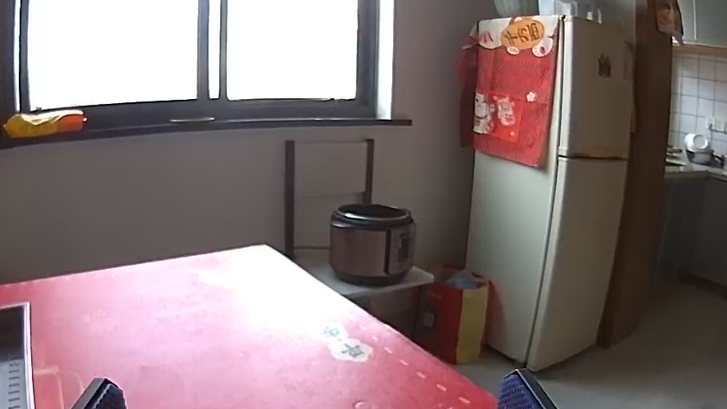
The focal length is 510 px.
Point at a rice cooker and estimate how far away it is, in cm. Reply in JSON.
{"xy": [372, 237], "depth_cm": 152.6}
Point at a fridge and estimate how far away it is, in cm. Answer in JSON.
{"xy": [544, 230], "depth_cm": 169.4}
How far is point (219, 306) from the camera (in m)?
0.71
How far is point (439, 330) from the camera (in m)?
1.98
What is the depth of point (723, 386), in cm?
162.2
